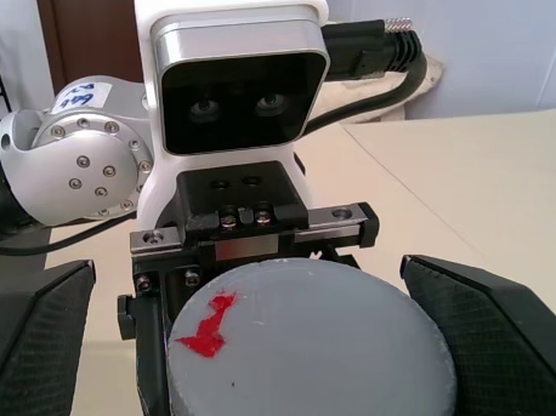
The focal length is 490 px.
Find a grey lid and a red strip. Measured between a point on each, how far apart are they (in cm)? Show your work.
Grey lid: pixel (321, 403), depth ≈ 7.2 cm
Red strip: pixel (208, 341), depth ≈ 8.2 cm
Offset across the image ≈ 1.9 cm
Depth offset = 8.2 − 7.2 = 1.0 cm
Distance = √(offset across the image² + depth offset²) = √(1.9² + 1.0²) = 2.1 cm
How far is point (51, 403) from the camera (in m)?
0.076
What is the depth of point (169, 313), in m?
0.137
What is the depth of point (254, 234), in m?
0.135
